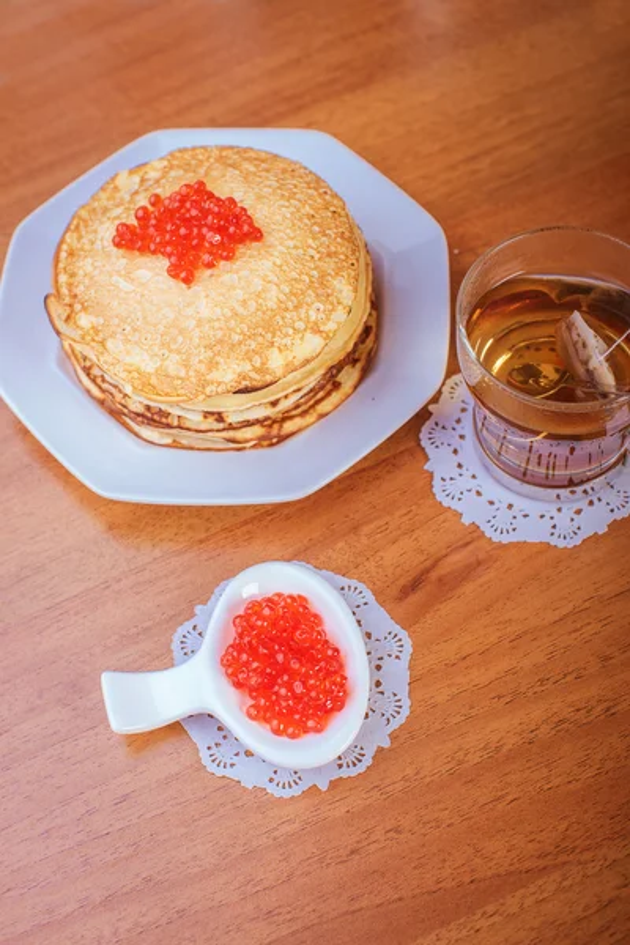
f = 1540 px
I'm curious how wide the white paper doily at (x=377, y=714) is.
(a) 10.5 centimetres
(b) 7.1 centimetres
(a) 10.5 centimetres

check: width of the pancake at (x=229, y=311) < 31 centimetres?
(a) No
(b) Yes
(b) Yes

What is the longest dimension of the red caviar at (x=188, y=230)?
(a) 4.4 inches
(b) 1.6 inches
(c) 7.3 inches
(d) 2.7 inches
(d) 2.7 inches

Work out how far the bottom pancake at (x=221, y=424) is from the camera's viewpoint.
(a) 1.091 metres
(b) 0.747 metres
(b) 0.747 metres

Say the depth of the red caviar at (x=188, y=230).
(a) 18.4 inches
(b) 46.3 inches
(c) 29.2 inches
(c) 29.2 inches

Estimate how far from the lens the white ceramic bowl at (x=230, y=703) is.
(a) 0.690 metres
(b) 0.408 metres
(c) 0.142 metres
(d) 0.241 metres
(a) 0.690 metres

